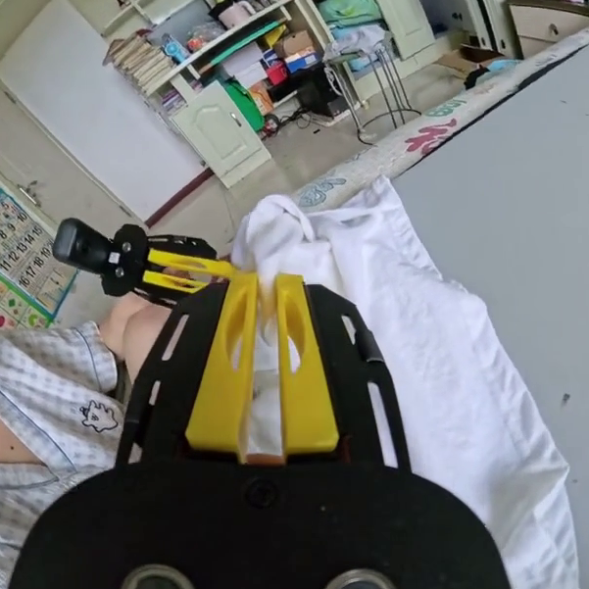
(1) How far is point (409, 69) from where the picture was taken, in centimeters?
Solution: Looks like 173.4 cm.
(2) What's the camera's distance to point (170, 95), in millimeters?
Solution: Its depth is about 1558 mm.
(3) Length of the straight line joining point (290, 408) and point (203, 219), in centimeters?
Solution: roughly 219.1 cm
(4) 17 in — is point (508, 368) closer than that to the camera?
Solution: yes
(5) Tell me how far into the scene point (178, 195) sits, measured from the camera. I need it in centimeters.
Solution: Estimated at 251.0 cm.
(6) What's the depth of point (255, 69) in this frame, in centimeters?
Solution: Looks like 173.0 cm.
